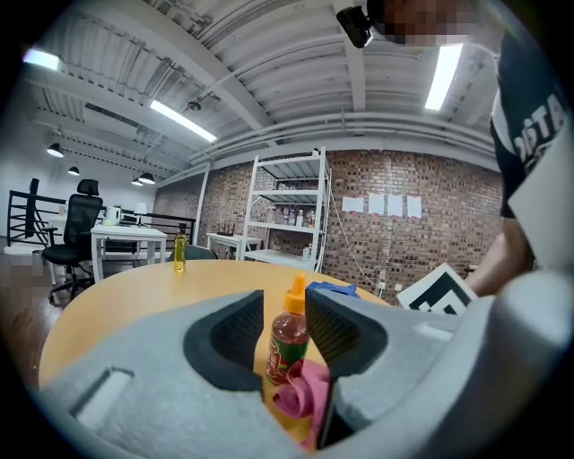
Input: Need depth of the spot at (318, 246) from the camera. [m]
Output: 1.96
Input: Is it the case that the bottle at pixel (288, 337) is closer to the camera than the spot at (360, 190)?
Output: yes
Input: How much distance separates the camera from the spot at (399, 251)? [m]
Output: 1.51
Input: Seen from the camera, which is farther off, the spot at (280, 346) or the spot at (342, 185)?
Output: spot at (342, 185)
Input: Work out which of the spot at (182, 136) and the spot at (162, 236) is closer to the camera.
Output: spot at (162, 236)
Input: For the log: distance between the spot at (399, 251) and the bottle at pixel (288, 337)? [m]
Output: 2.08
